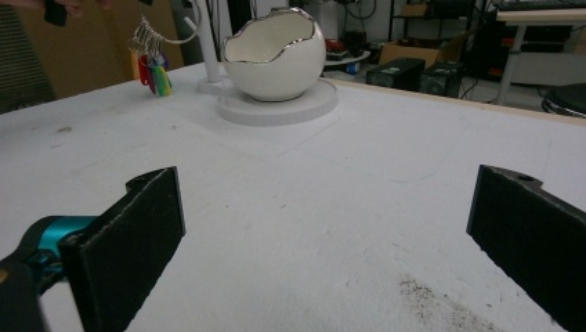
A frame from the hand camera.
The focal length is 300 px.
What's the distance to the keys located at (x=151, y=68) from the camera position?
A: 0.300 meters
B: 0.459 meters
Answer:
B
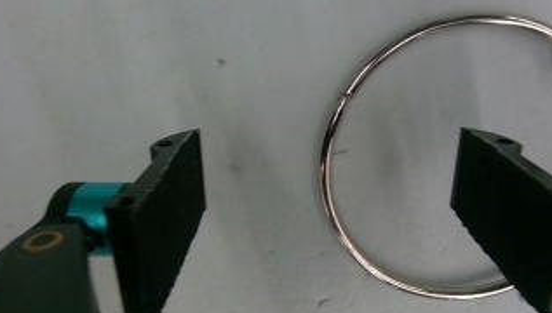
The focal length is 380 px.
What's the distance to the spot at pixel (x=141, y=232) from the camera position?
A: 0.063 meters
B: 0.137 meters
Answer:
A
